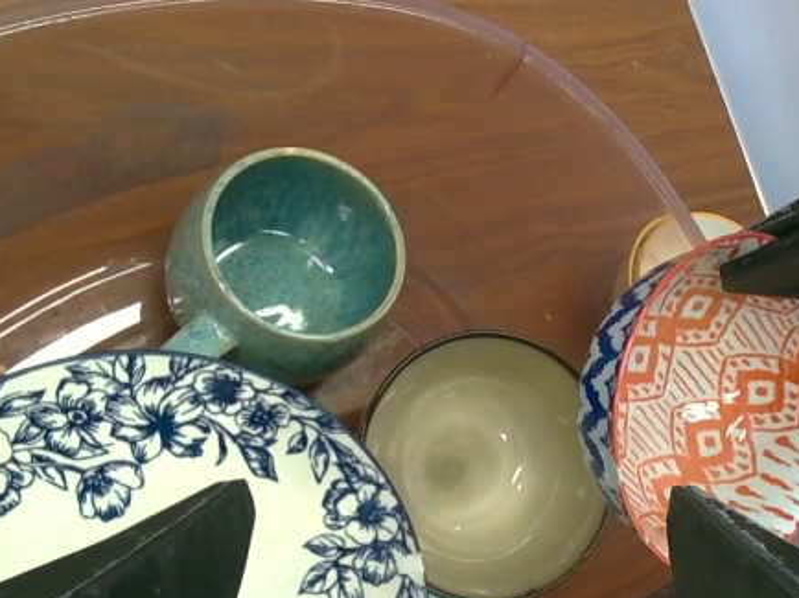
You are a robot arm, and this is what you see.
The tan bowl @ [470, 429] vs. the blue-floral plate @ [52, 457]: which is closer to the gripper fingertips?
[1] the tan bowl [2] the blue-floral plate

[2]

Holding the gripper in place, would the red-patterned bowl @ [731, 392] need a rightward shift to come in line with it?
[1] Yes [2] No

[2]

